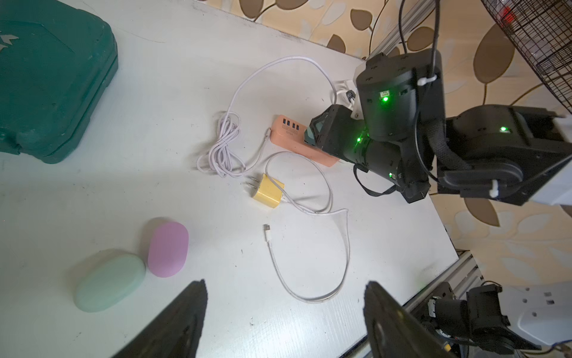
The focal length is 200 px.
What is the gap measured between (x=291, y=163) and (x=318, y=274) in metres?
0.199

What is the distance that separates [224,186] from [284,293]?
182 millimetres

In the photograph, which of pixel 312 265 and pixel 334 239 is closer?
pixel 312 265

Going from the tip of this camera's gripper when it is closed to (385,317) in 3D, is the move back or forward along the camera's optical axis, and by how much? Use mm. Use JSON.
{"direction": "back", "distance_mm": 21}

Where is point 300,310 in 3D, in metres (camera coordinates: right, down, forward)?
(0.024, 0.190, 0.307)

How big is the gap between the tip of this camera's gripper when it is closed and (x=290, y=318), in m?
0.246

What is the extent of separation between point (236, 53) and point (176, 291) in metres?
0.448

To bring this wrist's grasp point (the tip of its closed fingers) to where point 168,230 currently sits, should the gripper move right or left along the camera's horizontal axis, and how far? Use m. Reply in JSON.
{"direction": "left", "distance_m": 0.143}

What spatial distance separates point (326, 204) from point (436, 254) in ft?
1.186

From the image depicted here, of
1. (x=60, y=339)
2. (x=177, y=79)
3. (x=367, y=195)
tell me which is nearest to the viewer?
(x=60, y=339)

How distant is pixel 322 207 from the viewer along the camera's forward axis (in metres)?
0.404

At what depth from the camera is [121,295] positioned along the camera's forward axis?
0.204m

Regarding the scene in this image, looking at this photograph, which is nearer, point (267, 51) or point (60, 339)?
point (60, 339)

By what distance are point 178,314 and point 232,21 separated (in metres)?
0.590

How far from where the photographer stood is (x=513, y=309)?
1.024ft

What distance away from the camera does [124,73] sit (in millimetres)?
312

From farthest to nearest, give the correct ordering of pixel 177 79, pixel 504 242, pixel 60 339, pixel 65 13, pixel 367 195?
pixel 504 242 > pixel 367 195 > pixel 177 79 > pixel 65 13 > pixel 60 339

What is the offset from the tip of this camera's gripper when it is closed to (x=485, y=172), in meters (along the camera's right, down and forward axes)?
(0.180, -0.055, 0.084)

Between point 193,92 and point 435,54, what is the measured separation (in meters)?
0.353

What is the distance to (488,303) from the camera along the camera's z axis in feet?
1.119

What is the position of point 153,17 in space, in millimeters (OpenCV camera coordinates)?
(-250, -286, 378)

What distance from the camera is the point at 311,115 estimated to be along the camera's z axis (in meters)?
0.493

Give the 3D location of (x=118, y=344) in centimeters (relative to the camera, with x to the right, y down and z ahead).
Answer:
(-17.3, 16.1, 20.7)

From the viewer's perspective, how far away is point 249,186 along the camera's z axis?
342 millimetres

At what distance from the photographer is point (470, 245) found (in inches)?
24.42

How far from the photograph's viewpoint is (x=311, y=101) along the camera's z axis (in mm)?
515

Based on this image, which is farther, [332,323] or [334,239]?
[334,239]
